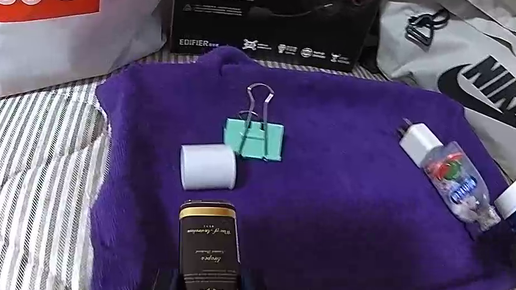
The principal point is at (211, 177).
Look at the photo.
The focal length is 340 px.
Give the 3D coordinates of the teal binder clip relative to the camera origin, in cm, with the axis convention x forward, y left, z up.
[24.3, -3.3, 3.7]
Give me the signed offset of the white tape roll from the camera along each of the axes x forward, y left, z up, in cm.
[20.9, 0.0, 1.5]
